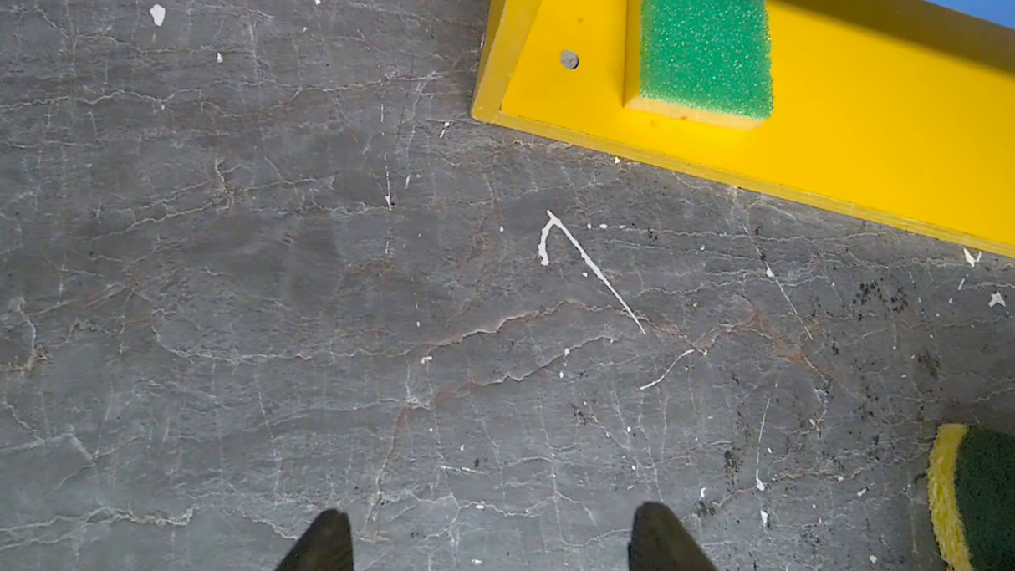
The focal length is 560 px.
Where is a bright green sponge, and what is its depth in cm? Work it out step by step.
Location: (705, 15)
Edges: (627, 18), (768, 23)
Apparent size = √((768 - 627)² + (23 - 18)²) = 141 px
True size ≈ 7.1 cm
Depth = focal length · true size / apparent size = 560 · 7.1 / 141 = 28.2 cm
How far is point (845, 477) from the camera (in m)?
0.262
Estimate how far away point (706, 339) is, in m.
0.268
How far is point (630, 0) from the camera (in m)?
0.293
